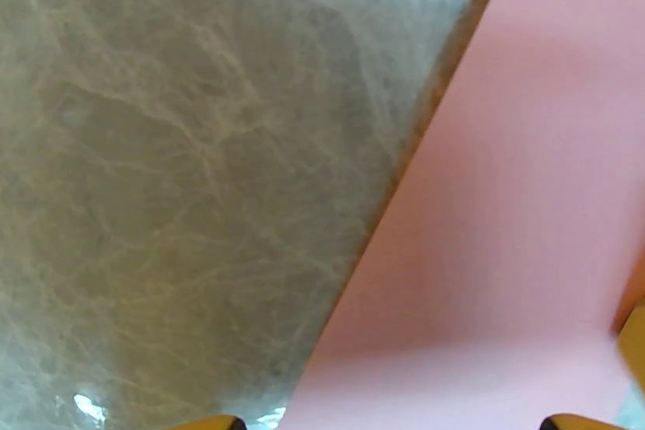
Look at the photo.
tool tip to the paper seen at <565, 148>, distance please
(in centimetres) 7.7 centimeters
